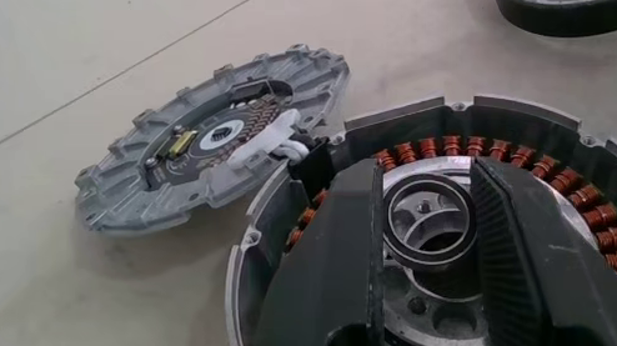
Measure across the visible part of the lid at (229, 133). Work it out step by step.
Real size ≈ 8.2 cm
Opposite edges: (78, 217), (347, 68)
Size in pixels = √((347 - 78)² + (217 - 68)²) = 308 px
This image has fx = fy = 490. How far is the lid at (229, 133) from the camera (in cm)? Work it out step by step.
Depth = focal length · real size / size in pixels = 490 · 8.2 / 308 = 13.0 cm
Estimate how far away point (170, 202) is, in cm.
11.7
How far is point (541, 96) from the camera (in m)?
0.15
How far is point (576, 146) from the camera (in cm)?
11.1
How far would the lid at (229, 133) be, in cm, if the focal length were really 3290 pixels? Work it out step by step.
Depth = focal length · real size / size in pixels = 3290 · 8.2 / 308 = 87.6 cm
